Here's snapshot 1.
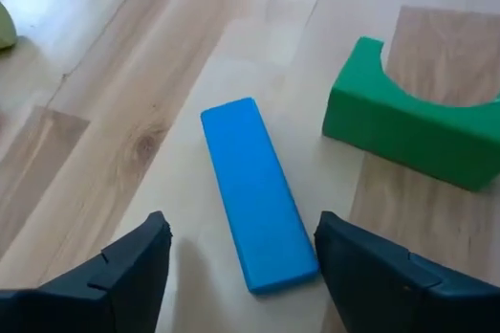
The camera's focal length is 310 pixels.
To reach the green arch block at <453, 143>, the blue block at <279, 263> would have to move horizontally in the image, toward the right.
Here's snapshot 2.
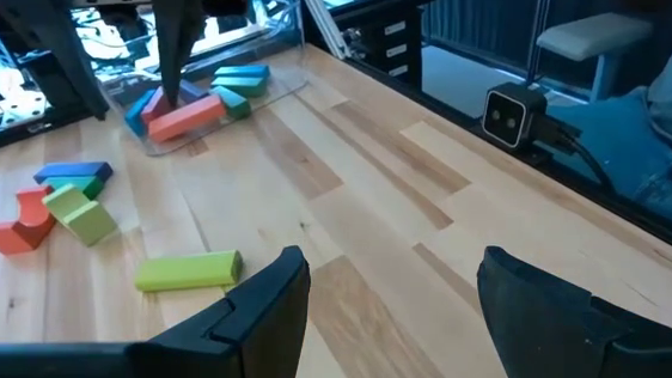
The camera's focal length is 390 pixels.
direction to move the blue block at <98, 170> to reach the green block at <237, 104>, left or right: right
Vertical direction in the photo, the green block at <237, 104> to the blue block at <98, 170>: down.
